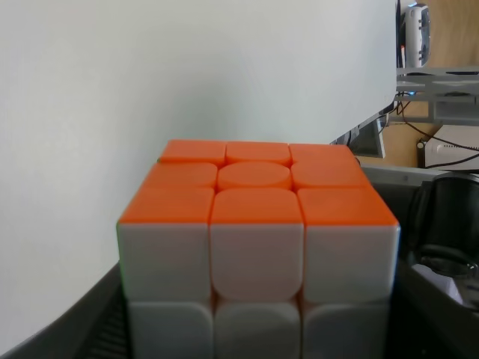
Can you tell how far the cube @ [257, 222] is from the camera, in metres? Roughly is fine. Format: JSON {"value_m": 0.08}
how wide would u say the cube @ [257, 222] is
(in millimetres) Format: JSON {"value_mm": 17}
